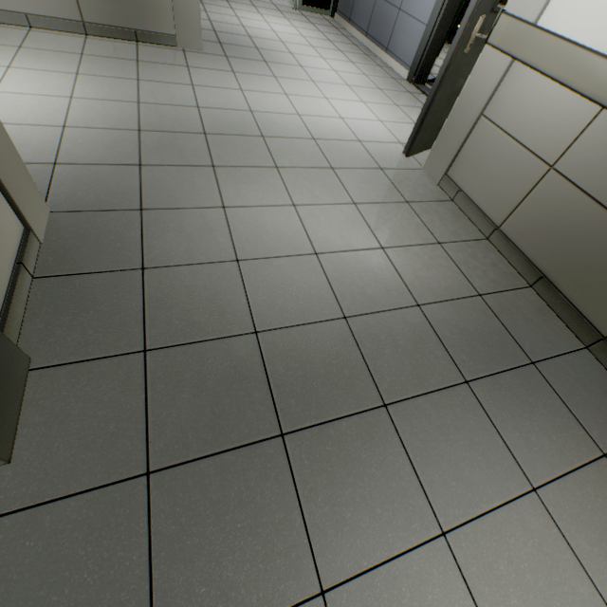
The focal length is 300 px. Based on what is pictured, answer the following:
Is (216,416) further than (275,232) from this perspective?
No

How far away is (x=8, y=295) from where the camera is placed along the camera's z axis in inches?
50.4

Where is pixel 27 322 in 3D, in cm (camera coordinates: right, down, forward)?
(-121, 9, 133)

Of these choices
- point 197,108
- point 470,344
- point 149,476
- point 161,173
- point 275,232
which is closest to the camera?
point 149,476

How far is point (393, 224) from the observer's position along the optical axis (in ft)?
7.57

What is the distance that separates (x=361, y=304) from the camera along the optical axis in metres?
1.76

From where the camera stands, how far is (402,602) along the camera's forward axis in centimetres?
101

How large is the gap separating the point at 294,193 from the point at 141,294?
134 cm

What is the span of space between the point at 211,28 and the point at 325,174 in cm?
372

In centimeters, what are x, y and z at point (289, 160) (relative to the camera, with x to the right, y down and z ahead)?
(-12, -121, 258)

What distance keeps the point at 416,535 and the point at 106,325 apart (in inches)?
60.9

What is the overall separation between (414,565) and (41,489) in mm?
1302

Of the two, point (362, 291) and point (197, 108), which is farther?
point (197, 108)

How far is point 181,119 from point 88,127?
720 millimetres

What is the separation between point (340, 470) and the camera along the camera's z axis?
121 centimetres

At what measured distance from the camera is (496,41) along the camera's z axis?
2.13 meters

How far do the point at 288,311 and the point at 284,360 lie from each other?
293 millimetres

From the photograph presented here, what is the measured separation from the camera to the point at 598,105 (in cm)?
167

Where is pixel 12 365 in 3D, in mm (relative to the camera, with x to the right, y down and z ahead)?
(-1067, 228, 1114)

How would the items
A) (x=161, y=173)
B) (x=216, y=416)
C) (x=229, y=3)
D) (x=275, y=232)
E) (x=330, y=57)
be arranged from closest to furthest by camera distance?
(x=216, y=416) → (x=275, y=232) → (x=161, y=173) → (x=330, y=57) → (x=229, y=3)

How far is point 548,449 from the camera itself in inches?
56.7

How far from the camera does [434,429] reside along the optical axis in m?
1.39

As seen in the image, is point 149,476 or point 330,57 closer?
point 149,476
